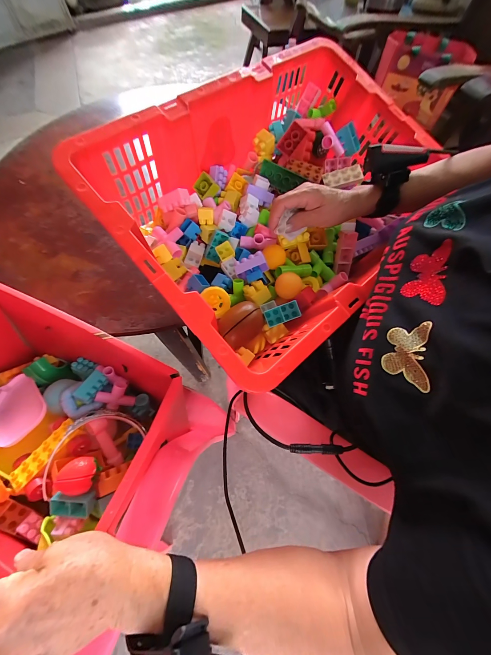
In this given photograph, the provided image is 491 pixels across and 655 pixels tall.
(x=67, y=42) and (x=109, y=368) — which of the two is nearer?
(x=109, y=368)

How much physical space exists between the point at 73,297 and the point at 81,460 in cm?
27.2

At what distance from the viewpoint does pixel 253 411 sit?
1.096 ft

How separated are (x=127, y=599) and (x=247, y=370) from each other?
19.5cm

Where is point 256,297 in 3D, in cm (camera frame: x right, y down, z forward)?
(1.5, -4.1, 36.6)

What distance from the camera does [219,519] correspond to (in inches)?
29.84

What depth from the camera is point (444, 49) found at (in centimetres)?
79.9

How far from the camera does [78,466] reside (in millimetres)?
334

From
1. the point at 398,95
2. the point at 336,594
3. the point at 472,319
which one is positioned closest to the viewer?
the point at 472,319

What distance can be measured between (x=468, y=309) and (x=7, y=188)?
879 mm

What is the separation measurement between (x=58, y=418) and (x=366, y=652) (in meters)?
0.457

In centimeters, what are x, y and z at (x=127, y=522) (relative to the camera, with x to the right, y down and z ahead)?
(-12.9, 21.4, 28.6)

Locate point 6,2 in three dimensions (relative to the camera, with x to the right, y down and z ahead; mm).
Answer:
(-1444, -1964, 1583)

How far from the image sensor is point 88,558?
0.198 metres

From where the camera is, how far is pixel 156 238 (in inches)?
15.71

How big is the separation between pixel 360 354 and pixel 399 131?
391mm

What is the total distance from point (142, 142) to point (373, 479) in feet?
1.597

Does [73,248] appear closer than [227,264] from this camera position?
No

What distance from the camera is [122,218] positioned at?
278mm

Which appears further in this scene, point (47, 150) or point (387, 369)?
point (47, 150)

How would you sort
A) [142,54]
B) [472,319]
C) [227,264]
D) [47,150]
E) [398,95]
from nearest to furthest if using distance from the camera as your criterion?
[472,319] → [227,264] → [47,150] → [398,95] → [142,54]

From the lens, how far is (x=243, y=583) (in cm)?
22.3

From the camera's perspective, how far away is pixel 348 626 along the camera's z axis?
216 mm
